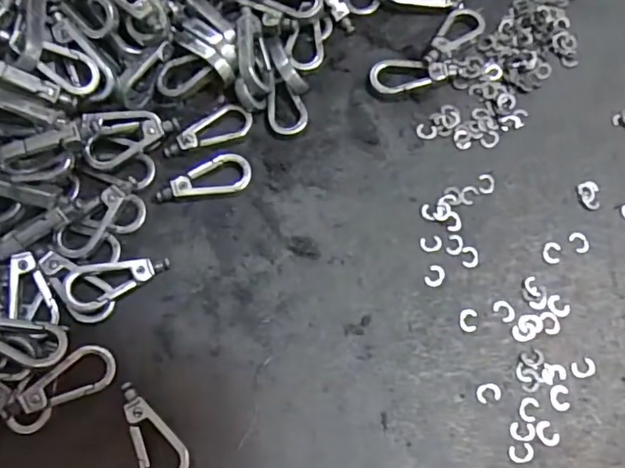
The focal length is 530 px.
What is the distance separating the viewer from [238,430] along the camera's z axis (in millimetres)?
181

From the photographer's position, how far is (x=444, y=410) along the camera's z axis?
0.607 ft

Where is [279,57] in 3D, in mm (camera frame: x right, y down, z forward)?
(-13, -71, 214)

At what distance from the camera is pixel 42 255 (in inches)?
7.50

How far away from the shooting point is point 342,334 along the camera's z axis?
19.2 centimetres

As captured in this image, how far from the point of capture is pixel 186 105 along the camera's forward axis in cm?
21.4

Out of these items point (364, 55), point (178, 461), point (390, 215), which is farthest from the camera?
point (364, 55)

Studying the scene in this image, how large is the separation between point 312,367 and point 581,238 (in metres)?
0.112

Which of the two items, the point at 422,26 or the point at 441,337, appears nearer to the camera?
the point at 441,337

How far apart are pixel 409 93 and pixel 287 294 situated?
0.097 m

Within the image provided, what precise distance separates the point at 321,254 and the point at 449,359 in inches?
2.33

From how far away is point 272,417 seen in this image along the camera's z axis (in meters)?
0.183

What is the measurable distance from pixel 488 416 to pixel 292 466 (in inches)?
2.72

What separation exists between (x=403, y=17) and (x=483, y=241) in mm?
105

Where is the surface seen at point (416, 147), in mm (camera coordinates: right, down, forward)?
(42, -35, 214)

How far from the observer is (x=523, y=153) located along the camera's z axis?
213 millimetres

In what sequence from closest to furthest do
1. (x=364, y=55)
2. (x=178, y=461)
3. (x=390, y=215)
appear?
(x=178, y=461) < (x=390, y=215) < (x=364, y=55)

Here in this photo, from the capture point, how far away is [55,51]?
0.641 feet

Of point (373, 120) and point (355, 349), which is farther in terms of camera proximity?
point (373, 120)

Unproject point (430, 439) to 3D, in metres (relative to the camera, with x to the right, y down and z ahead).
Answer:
(0.040, 0.070, 0.182)

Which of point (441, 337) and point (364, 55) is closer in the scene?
point (441, 337)

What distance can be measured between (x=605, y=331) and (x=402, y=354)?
7.3 centimetres

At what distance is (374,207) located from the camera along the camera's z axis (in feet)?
0.679
